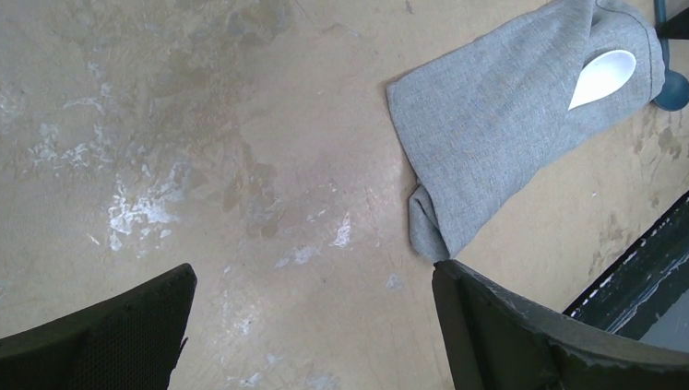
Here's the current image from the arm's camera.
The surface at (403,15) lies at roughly 32 centimetres from the camera.
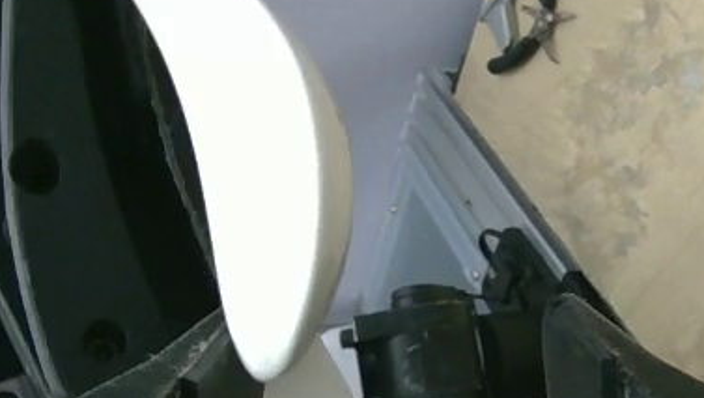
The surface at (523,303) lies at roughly 57 centimetres from the camera.
